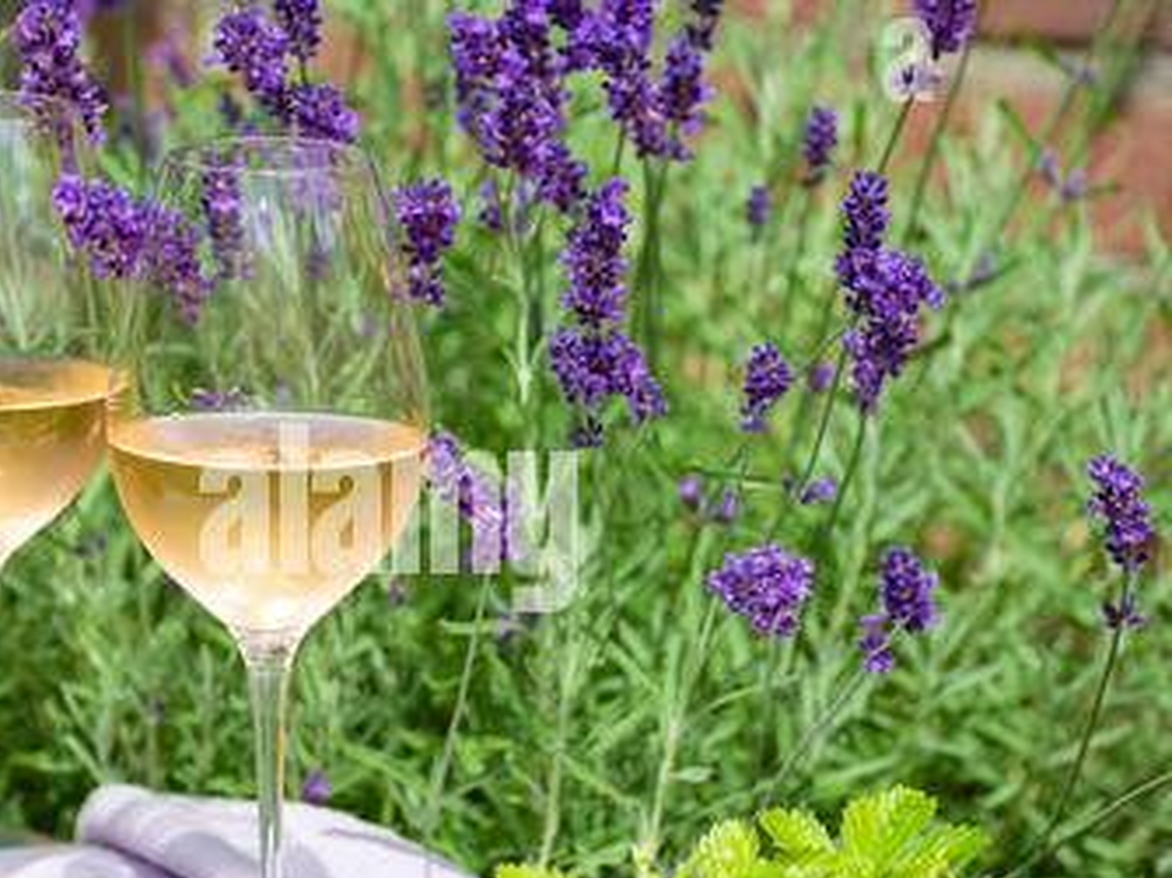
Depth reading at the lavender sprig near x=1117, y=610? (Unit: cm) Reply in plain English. Seen from the camera, the lavender sprig near x=1117, y=610 lies at a depth of 116 cm.
